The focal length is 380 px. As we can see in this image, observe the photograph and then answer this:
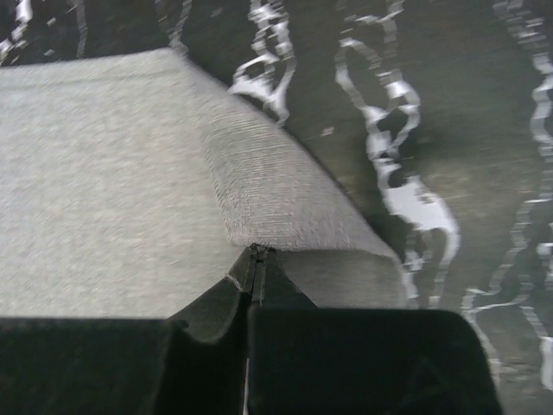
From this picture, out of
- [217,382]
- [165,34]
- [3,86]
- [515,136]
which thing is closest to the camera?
[217,382]

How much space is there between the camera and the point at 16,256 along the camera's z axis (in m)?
0.189

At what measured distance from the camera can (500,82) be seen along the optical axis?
0.418ft

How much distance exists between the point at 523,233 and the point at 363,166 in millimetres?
60

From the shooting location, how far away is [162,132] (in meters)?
0.163

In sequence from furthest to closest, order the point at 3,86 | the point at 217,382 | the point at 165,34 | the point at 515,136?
the point at 3,86
the point at 165,34
the point at 515,136
the point at 217,382

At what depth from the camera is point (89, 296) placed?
0.588 feet

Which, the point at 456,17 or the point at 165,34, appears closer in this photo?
the point at 456,17

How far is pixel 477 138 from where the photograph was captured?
0.428 feet

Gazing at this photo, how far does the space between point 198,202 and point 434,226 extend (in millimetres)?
95

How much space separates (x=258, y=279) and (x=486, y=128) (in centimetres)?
9.5

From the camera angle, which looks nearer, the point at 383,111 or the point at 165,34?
the point at 383,111

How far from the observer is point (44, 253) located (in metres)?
0.185

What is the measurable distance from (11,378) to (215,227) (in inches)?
5.11

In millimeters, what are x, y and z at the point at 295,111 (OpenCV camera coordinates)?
(7, -38, 147)

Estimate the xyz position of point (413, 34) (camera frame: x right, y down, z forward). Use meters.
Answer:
(0.049, -0.062, 0.134)

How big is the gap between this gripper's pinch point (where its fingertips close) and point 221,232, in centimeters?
2.0

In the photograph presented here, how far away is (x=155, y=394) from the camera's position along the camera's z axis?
0.106 feet

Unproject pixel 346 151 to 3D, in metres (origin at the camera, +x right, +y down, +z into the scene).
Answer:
(0.027, -0.021, 0.143)

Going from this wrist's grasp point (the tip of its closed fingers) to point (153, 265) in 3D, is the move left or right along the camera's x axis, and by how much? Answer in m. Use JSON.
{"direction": "left", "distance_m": 0.048}

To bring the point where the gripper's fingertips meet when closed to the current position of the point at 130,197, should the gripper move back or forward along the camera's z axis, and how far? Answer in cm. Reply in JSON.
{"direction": "forward", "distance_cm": 2.0}

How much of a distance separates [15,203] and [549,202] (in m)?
0.233

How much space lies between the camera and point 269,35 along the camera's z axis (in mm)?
148

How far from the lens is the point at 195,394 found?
4.7 cm

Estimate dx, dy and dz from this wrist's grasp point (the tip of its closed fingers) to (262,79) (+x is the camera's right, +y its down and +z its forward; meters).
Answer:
(0.002, -0.070, 0.001)

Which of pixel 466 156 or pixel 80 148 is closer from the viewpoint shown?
pixel 466 156
